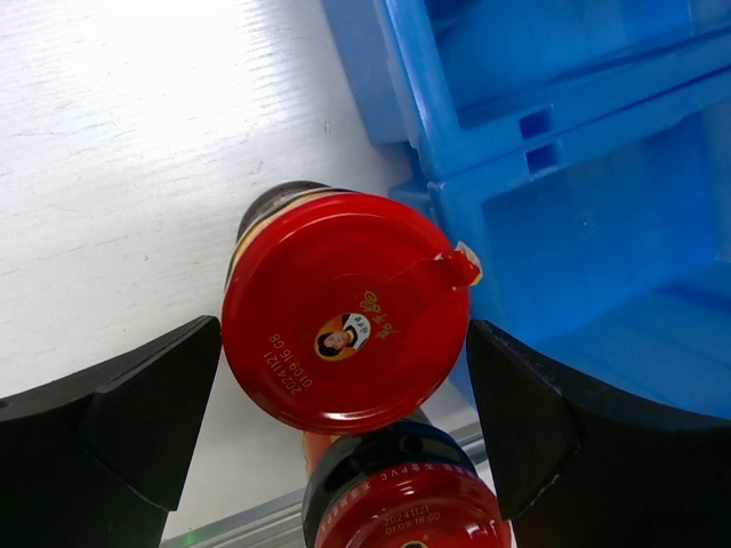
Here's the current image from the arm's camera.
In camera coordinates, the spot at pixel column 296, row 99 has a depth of 8.8 inches.
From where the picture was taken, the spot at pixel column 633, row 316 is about 11.0 inches away.
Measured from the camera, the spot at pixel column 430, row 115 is 5.1 inches away.
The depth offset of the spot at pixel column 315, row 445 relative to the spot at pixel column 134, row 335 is -2.2 inches.
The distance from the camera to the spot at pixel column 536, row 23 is 9.4 inches.
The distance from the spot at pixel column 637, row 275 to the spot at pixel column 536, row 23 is 6.7 inches.
